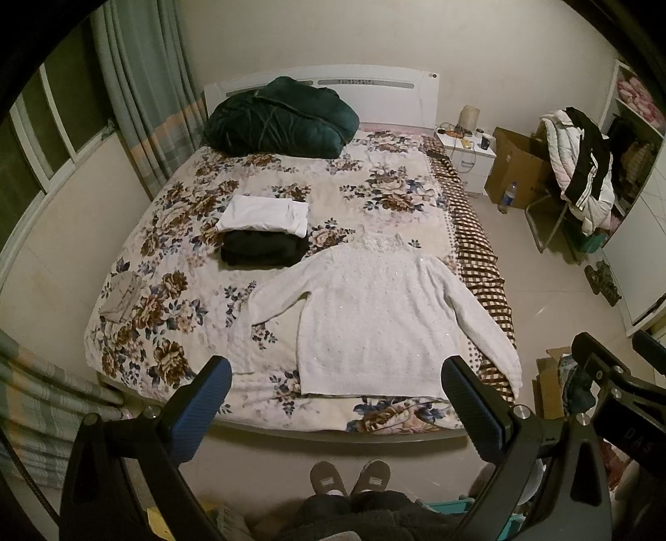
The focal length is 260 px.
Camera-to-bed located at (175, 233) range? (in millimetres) approx. 952 mm
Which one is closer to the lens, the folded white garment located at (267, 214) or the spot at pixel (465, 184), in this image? the folded white garment located at (267, 214)
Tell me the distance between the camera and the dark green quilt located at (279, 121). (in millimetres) approx. 1168 mm
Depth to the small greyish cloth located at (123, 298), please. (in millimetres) approx. 747 mm
